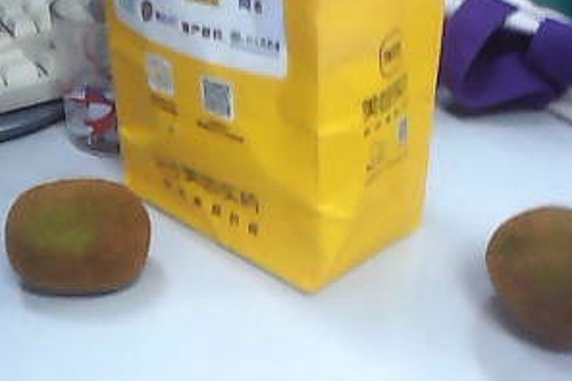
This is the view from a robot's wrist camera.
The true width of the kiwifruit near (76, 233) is 2.7 inches.
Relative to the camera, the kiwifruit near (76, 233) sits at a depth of 16.3 inches.
